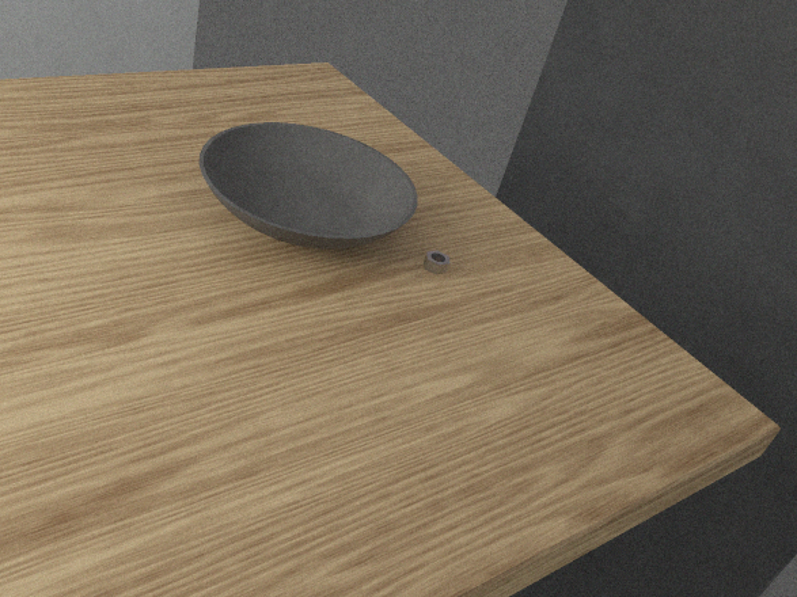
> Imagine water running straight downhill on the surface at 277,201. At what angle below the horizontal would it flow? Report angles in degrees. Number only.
0
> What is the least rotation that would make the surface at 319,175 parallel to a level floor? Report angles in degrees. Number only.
30
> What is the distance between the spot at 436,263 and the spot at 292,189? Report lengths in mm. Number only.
125
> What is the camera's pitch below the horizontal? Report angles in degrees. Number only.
34
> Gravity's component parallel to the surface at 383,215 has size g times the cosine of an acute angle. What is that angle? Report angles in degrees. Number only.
52
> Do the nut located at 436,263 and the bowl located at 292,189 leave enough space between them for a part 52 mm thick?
No.
